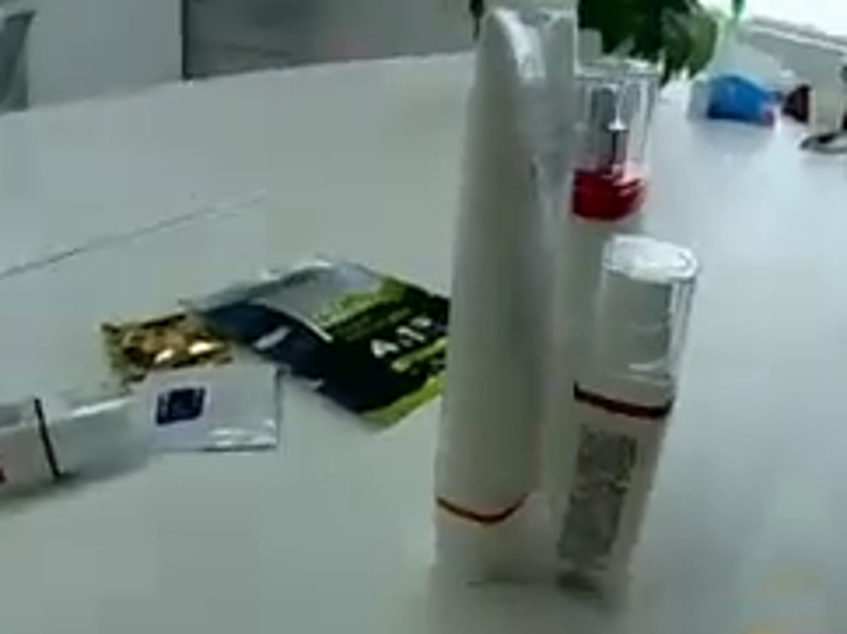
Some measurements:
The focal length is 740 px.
(1) How wide does the hand have to open to take the bottle near <624, 369>?
Solution: roughly 0.028 metres
(2) I'm wondering how far the tall white tube near <491, 534> is from the bottle near <624, 369>.
Solution: roughly 0.074 metres
(3) Order the bottle near <624, 369> and the tall white tube near <491, 534> by distance to the camera: which is closest?
Solution: the bottle
